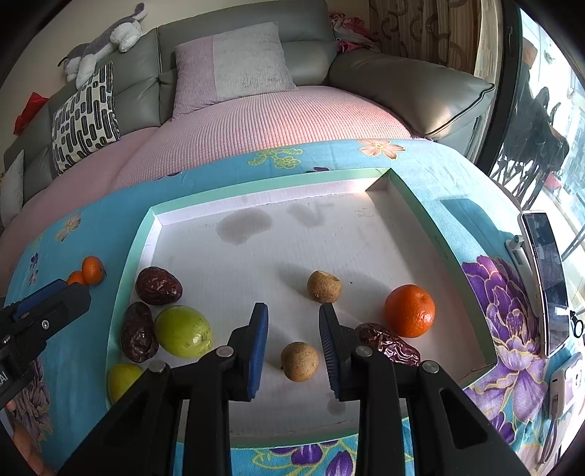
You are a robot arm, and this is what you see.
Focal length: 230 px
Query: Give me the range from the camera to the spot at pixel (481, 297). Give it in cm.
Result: 15.2 cm
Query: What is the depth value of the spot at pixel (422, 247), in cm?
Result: 19.1 cm
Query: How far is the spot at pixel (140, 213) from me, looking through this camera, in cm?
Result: 26.8 cm
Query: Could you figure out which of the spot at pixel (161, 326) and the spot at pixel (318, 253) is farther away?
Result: The spot at pixel (318, 253)
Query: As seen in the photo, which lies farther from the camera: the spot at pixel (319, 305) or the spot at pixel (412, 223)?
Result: The spot at pixel (412, 223)
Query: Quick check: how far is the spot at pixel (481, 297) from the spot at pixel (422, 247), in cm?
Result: 8.0 cm
